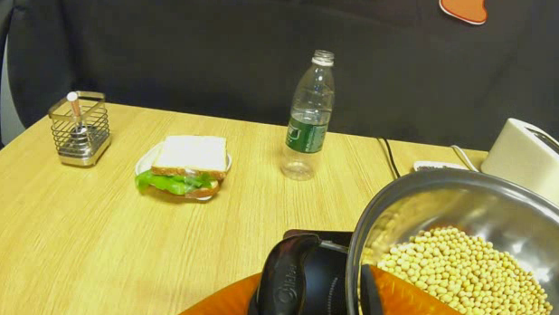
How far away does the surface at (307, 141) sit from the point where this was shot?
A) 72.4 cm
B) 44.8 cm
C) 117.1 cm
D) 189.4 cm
B
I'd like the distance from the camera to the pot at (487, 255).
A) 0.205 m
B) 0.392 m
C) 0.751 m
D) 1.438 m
A
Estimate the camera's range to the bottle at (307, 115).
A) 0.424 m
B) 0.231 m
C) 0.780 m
A
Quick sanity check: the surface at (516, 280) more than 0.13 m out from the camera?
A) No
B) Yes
B
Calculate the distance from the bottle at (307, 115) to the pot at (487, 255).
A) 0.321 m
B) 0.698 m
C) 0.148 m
A
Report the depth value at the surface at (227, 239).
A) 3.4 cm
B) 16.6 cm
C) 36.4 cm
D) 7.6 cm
C
